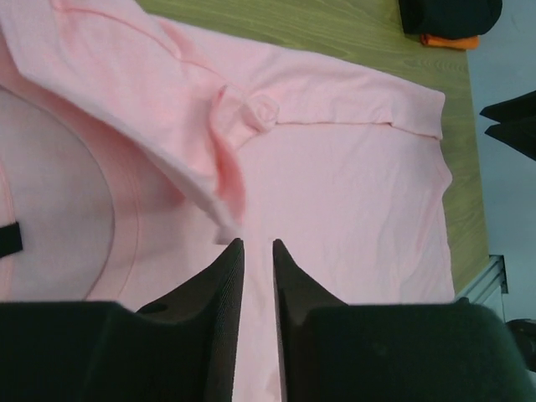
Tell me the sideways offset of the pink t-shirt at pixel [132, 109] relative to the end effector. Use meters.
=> That's 0.084 m to the left.
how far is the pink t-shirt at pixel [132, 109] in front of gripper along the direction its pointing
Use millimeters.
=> About 103 mm along the axis.
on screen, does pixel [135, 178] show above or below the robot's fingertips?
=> In the picture, pixel [135, 178] is above the robot's fingertips.
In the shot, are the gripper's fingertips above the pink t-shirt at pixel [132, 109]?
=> No.
